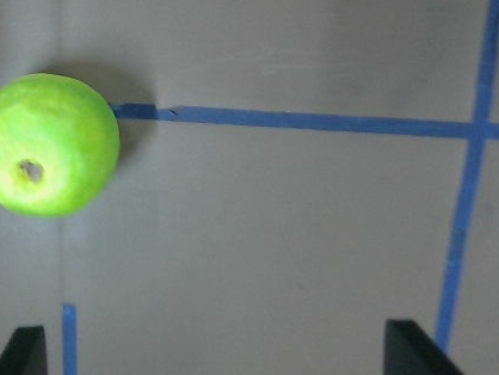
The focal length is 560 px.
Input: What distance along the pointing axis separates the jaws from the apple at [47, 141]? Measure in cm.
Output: Roughly 12.9cm.
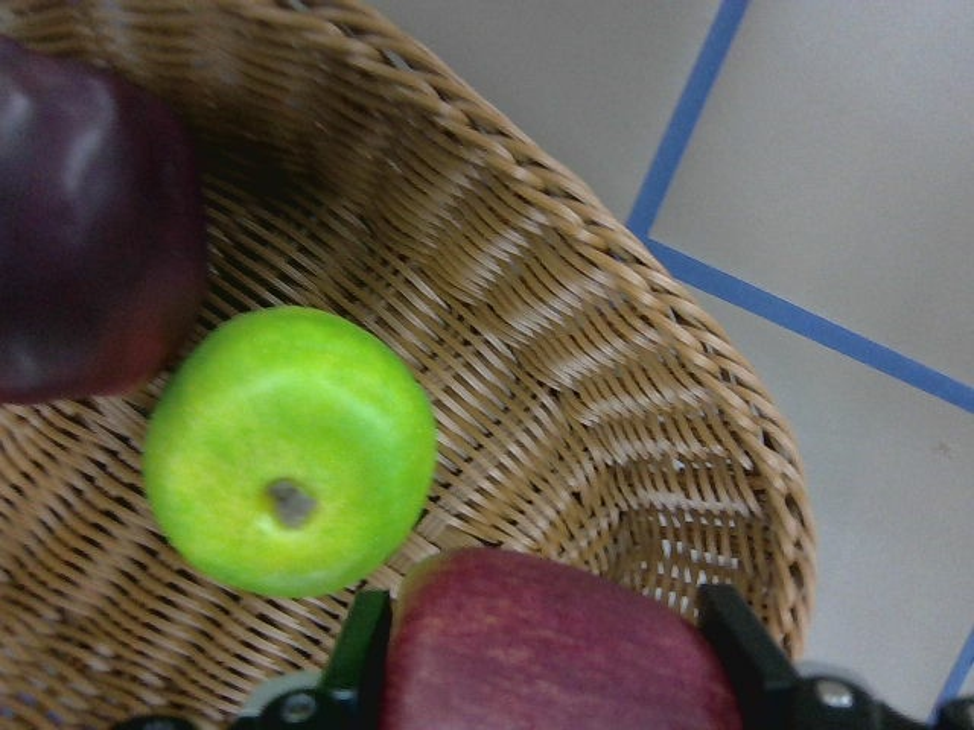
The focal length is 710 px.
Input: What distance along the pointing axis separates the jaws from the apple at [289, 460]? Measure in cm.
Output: Roughly 2.0cm.
